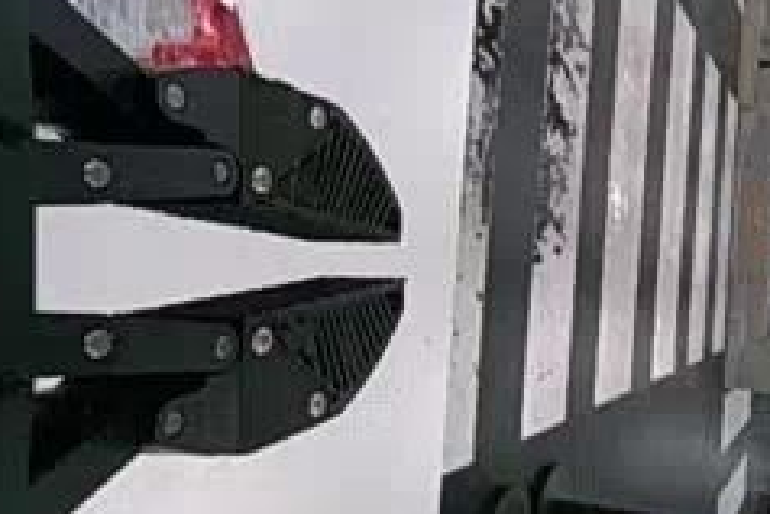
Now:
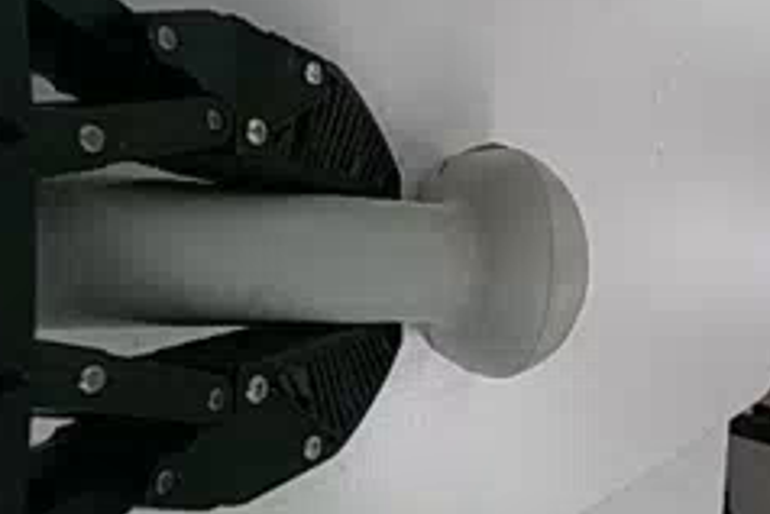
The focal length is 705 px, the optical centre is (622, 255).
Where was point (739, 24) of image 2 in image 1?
[334, 443]
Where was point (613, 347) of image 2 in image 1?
out of view
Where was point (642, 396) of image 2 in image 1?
out of view
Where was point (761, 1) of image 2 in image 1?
[366, 407]
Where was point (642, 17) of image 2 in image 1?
out of view
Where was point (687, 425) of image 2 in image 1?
out of view
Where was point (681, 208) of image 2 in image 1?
out of view
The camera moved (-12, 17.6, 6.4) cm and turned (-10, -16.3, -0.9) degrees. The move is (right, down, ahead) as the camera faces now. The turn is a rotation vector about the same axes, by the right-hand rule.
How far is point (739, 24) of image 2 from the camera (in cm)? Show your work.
Same point in image 1: (334, 443)
Lens distortion: small
Without the rotation = (334, 443) rotated by (10, 16.3, 0.9) degrees = (552, 304)
Parallax in y = 304 - 24 = 280 px
Pixels from centre = 304 - 255 = 49 px
Depth = (focal length · move down - pixels from centre · move ahead) / parallax = (705 · 17.6 - 49 · 6.4) / 280 = (12408 - 313.6) / 280 = 12094.4 / 280 = 43.2 cm
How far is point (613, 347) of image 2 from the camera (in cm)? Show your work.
Same point in image 1: out of view, so can't triangulate
Estimated depth ≈ 36.2 cm
